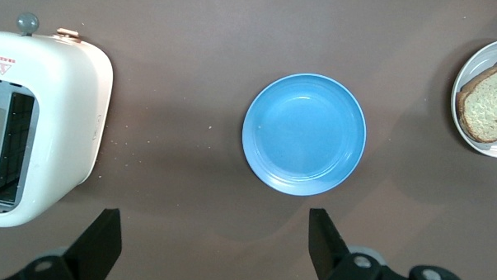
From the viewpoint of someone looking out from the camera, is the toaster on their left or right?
left
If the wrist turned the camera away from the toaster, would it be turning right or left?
right
